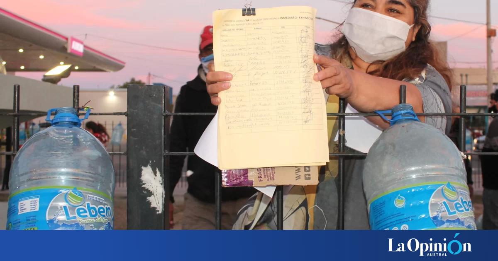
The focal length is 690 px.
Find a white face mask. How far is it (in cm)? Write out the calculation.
Location: (375, 35)
Endpoints: (343, 25), (404, 44)
Size in pixels = sqrt((404 - 343)**2 + (44 - 25)**2) = 64 px
Actual size ~ 16.5 cm
Depth = focal length * actual size / size in pixels = 690 * 16.5 / 64 = 177.9 cm
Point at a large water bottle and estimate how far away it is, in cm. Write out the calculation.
Location: (416, 178)
Endpoints: (393, 107), (440, 228)
Size in pixels = sqrt((440 - 393)**2 + (228 - 107)**2) = 130 px
Actual size ~ 25.4 cm
Depth = focal length * actual size / size in pixels = 690 * 25.4 / 130 = 134.8 cm
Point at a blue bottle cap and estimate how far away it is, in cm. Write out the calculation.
Location: (67, 115)
Endpoints: (47, 115), (89, 115)
Size in pixels = 89 - 47 = 42 px
Actual size ~ 8.8 cm
Depth = focal length * actual size / size in pixels = 690 * 8.8 / 42 = 144.6 cm
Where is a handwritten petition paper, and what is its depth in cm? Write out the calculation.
Location: (269, 90)
Endpoints: (261, 9), (277, 166)
Size in pixels = sqrt((277 - 261)**2 + (166 - 9)**2) = 158 px
Actual size ~ 32.4 cm
Depth = focal length * actual size / size in pixels = 690 * 32.4 / 158 = 141.5 cm
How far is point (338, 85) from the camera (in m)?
1.426
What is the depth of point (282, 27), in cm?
141.1
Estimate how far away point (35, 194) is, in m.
1.330
